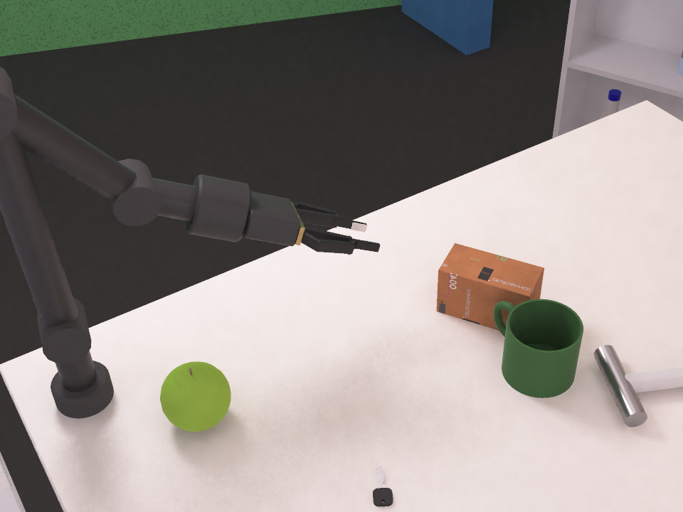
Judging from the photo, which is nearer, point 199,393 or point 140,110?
point 199,393

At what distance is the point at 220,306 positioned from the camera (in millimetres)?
1313

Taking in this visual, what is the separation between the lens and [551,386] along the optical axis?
115.9cm

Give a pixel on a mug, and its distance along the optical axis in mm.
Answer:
(543, 334), 1223 mm

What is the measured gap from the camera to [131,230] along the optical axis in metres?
2.905

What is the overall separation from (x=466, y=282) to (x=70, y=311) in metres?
0.491

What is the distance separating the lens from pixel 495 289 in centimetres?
121.8

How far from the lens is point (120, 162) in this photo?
110.4 centimetres

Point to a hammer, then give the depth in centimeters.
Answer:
(633, 384), 115.6 centimeters

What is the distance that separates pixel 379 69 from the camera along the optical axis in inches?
140.97

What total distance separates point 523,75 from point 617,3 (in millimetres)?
1151

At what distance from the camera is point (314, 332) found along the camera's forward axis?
1.270 m

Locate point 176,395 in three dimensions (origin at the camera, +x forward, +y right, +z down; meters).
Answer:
(1.105, -0.190, 0.160)

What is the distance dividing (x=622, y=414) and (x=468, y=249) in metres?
0.290

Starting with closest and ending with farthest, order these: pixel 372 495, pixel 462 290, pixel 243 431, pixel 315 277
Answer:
pixel 372 495 → pixel 243 431 → pixel 462 290 → pixel 315 277

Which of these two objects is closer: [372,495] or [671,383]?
[372,495]

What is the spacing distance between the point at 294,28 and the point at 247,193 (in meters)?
2.858

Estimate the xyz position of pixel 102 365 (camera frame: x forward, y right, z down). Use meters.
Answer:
(1.193, -0.297, 0.136)

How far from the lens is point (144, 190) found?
107.3 centimetres
